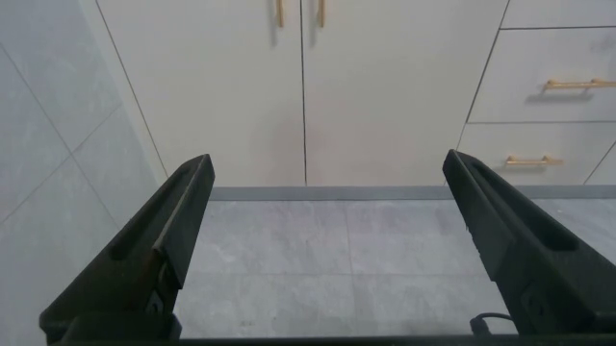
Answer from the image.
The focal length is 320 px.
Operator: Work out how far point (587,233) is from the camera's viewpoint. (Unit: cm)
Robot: roughly 95.0 centimetres
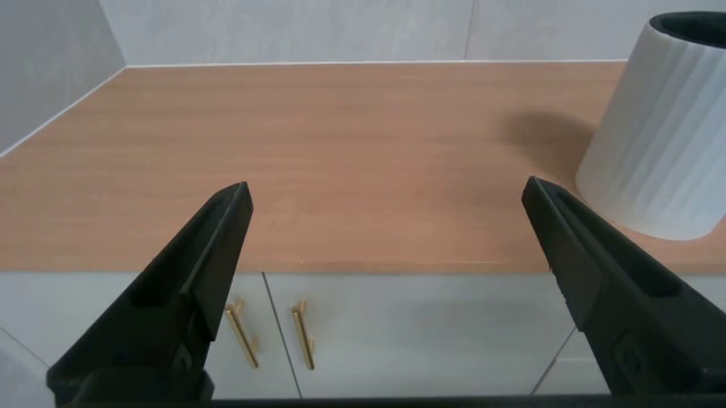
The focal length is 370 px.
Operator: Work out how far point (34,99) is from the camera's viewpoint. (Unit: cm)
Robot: roughly 62.7 centimetres
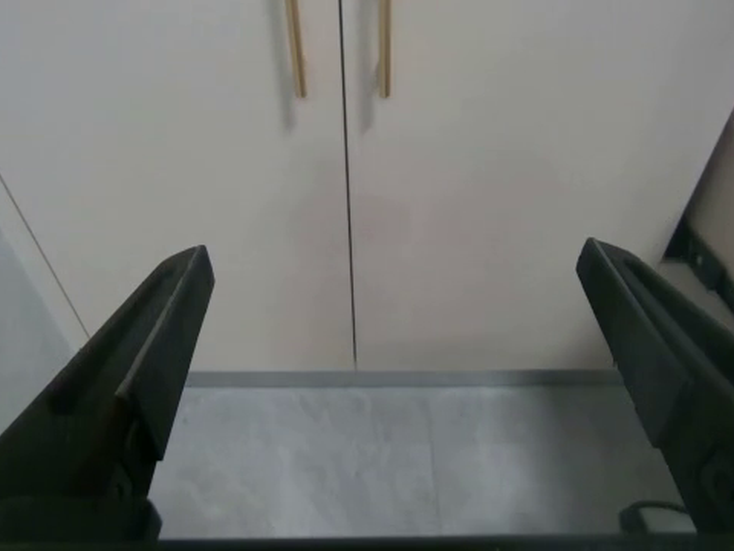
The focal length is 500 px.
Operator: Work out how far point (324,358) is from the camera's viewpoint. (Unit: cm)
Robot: roughly 79.9 centimetres
